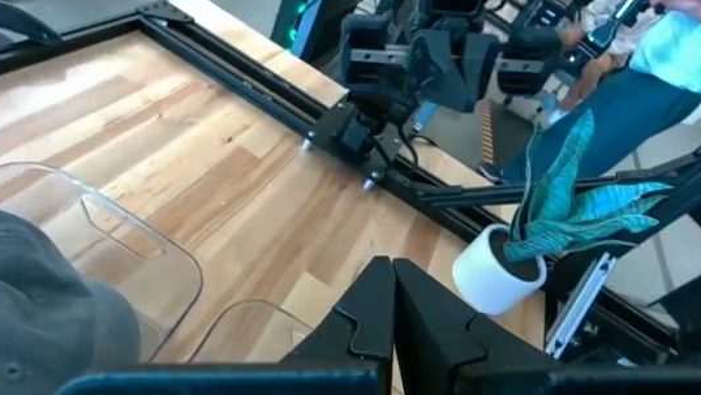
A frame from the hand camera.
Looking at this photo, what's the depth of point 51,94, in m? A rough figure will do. About 0.49 metres.
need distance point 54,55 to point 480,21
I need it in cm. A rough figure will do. About 51 centimetres.
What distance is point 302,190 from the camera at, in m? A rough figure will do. About 0.55 metres.
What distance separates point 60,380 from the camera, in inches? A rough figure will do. About 7 inches.
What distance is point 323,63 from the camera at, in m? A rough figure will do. About 1.98 metres.
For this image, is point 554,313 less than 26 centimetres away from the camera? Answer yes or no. No.
